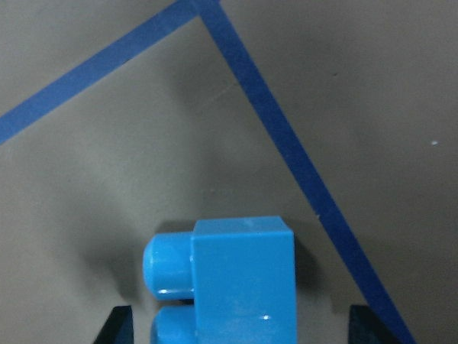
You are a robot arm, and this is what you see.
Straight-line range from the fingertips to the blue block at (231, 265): 4 centimeters.
